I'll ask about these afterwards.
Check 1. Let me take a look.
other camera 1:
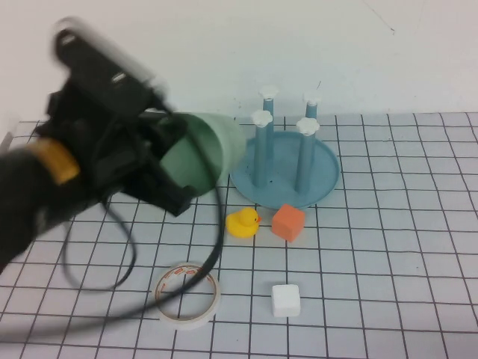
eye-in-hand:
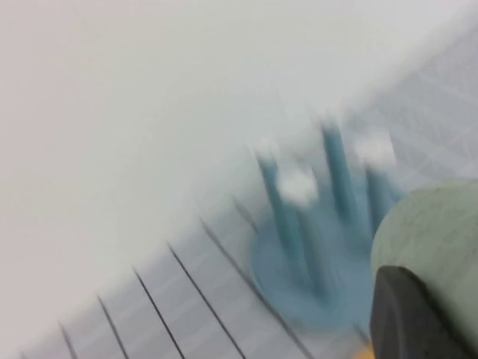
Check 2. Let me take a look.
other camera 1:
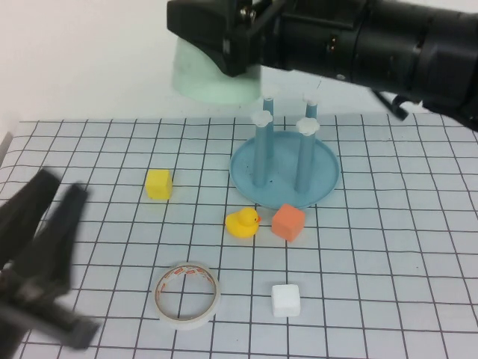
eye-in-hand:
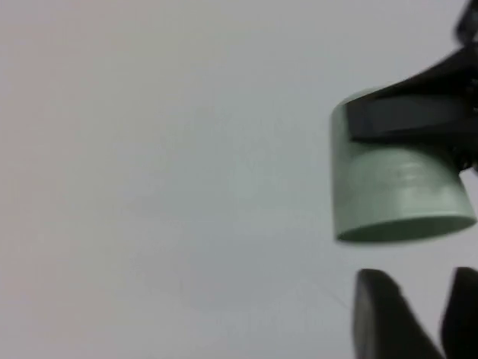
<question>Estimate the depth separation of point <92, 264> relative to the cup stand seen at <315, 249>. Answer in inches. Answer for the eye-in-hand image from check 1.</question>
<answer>4.1</answer>
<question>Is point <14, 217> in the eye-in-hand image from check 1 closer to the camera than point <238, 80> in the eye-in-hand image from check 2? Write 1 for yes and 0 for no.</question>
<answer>1</answer>
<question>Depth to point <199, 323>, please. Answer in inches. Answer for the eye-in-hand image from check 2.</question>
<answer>22.9</answer>
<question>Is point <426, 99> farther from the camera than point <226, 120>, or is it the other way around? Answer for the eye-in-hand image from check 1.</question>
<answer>point <426, 99></answer>
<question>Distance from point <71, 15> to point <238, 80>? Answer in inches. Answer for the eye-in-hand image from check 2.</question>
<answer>8.1</answer>
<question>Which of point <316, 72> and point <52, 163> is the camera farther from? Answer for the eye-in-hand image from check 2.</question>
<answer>point <316, 72></answer>
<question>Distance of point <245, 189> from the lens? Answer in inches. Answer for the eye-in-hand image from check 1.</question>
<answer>23.2</answer>
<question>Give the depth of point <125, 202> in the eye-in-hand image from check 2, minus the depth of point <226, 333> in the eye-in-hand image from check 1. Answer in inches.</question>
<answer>3.7</answer>
